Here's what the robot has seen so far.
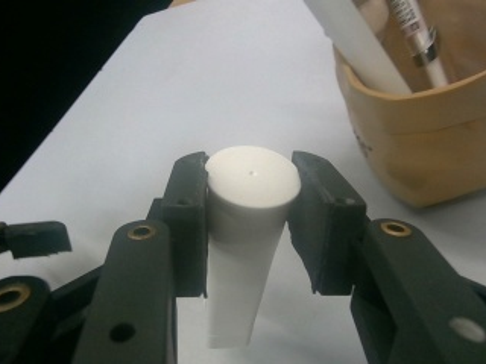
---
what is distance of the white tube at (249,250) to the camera 94 mm
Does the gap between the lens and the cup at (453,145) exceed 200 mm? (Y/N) N
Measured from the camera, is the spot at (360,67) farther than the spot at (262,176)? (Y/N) Y
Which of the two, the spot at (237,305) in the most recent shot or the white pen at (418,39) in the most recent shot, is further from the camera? the white pen at (418,39) in the most recent shot
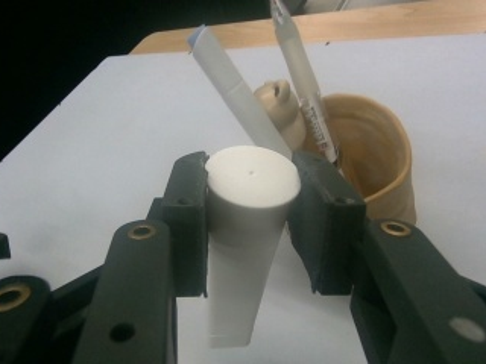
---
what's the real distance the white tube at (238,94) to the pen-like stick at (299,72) 40 mm
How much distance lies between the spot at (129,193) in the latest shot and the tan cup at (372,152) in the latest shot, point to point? 222 mm
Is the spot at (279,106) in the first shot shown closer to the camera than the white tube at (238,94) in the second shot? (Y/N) N
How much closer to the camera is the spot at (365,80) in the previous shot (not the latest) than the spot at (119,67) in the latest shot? 396 mm
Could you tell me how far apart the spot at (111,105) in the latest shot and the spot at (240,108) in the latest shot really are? 357 mm
